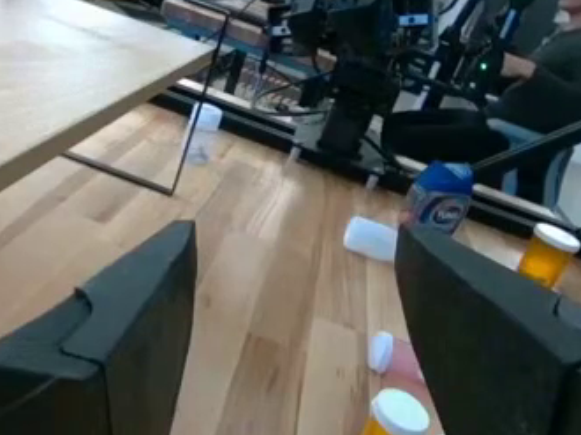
Does forward motion of 100 mm put the gripper's fingertips on the near side of the point level with the pink bottle?
(a) Yes
(b) No
Answer:
a
The pink bottle stays put; to reach it, must the white cap at pixel column 402, row 418 move farther from the camera or closer to it?
(a) closer
(b) farther
Answer:
b
Should the gripper move down or up in the image if it needs to close in on the white cap at pixel column 402, row 418?
(a) up
(b) down
Answer:
b
The white cap at pixel column 402, row 418 right of hand?
(a) No
(b) Yes
Answer:
b
